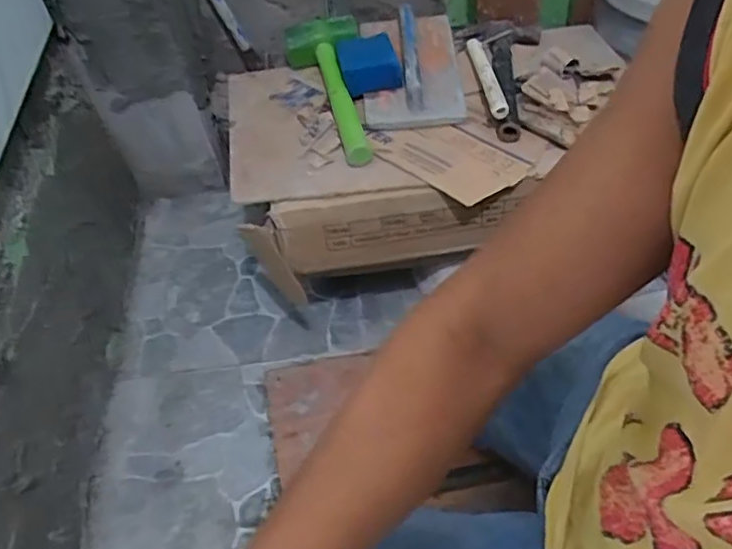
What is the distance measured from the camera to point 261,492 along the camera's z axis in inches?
33.54

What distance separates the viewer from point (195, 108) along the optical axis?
105.2cm

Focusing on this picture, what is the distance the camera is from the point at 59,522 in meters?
0.775

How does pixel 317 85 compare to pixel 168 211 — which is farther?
pixel 168 211

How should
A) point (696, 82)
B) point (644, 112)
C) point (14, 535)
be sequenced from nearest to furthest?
point (696, 82)
point (644, 112)
point (14, 535)

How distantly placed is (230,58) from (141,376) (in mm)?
572

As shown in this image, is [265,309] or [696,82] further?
[265,309]

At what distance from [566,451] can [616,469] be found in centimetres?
12.3

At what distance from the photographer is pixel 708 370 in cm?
25.5

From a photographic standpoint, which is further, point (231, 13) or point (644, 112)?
point (231, 13)

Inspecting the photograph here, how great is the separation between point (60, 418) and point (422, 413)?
0.597 metres

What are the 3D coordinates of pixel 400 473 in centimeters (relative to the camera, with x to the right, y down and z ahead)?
(2.1, 11.7, 38.2)

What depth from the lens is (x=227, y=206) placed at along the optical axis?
1.143m

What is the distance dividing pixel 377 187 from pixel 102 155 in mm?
488

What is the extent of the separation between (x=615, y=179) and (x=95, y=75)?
881 mm

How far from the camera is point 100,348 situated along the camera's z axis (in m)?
0.918

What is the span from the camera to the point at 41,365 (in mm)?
784

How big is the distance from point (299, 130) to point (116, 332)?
1.359 ft

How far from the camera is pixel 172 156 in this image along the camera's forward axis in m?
1.156

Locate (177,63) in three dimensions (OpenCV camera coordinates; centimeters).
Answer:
(-27.9, -31.3, 95.6)

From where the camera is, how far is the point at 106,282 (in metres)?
0.968

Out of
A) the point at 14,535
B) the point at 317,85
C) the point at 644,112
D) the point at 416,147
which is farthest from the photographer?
the point at 317,85

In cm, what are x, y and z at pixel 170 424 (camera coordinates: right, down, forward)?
(-26.8, 20.6, 90.4)
